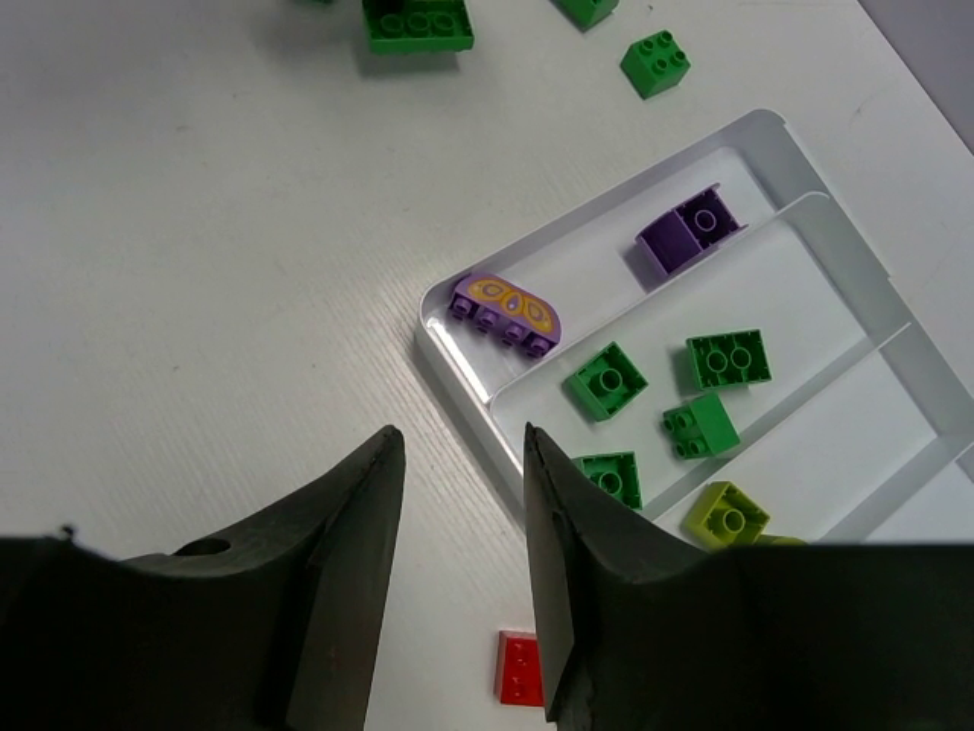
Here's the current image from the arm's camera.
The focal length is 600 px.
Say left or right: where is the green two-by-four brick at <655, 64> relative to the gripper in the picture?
right
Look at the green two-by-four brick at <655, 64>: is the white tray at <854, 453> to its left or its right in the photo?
right
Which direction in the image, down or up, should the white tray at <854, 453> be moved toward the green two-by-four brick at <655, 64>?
up
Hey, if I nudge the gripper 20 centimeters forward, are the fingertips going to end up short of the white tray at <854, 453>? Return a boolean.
false
